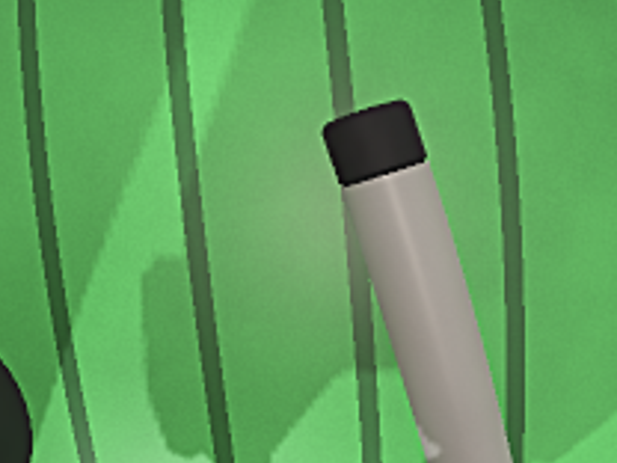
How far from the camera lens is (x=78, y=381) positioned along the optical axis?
0.457ft

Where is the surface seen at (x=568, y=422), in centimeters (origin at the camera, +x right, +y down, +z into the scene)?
(6.0, 4.3, 13.8)

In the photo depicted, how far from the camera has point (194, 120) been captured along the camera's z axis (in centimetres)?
13.4

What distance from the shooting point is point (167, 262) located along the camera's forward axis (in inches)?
5.39

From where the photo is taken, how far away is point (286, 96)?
13.4 centimetres

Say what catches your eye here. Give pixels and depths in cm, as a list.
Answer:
- marker [428,319]: 11.9 cm

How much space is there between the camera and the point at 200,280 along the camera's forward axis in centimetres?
13.7

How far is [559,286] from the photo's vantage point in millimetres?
135

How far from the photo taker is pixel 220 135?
135 mm

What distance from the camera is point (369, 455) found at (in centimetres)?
13.9
